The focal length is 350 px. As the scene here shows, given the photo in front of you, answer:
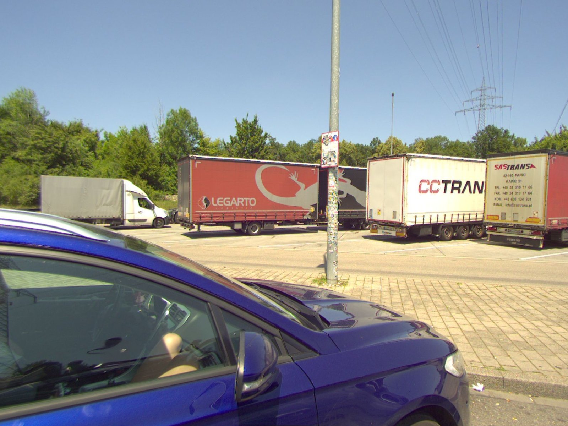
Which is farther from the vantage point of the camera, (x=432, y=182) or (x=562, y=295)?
(x=432, y=182)

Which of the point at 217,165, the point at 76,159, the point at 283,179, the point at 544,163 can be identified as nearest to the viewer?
the point at 544,163

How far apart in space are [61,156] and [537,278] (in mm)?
41744

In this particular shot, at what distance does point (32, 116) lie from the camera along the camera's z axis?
4095 centimetres

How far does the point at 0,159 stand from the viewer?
42.6 m

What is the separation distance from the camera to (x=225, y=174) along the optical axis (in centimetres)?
1822

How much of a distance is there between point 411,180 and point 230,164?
29.6 ft

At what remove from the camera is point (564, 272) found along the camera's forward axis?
349 inches

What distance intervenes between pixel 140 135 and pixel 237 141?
11.5 m

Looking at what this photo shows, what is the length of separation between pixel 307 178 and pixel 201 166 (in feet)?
21.0

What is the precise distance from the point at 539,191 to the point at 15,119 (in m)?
49.7

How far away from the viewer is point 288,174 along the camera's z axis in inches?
794

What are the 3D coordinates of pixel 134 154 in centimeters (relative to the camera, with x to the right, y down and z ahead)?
(-1577, -591, 3695)

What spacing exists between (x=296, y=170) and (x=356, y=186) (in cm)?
467

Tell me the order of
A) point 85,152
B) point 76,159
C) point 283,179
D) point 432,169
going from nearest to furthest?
point 432,169
point 283,179
point 76,159
point 85,152

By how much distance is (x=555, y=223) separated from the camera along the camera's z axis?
14833 millimetres

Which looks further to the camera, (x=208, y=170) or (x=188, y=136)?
(x=188, y=136)

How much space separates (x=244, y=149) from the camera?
43646 mm

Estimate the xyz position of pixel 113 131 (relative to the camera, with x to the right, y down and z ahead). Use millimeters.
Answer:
(-21986, -10020, 45302)

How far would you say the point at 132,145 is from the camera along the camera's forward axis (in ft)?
121

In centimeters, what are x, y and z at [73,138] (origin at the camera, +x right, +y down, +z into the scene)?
(-2382, -813, 3980)

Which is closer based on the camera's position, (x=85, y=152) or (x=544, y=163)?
(x=544, y=163)

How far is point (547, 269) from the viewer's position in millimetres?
9362
